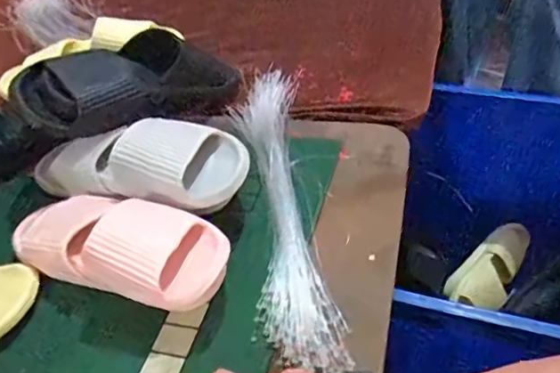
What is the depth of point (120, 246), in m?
0.516
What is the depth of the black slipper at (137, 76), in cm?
67.1
